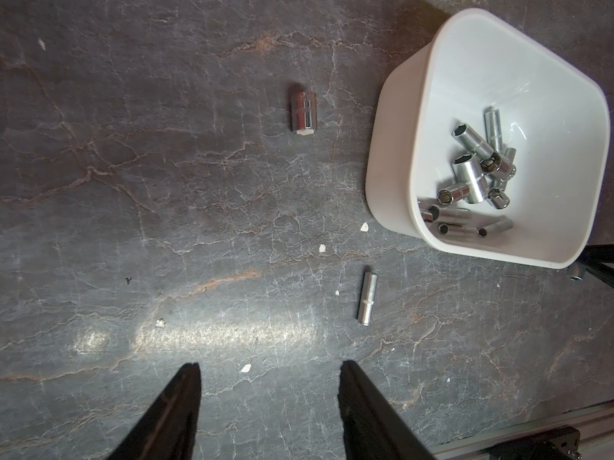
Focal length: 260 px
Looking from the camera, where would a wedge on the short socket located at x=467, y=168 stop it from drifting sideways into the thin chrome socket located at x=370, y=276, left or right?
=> left
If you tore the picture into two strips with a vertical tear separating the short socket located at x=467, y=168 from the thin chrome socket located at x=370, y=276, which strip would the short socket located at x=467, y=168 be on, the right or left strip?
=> right
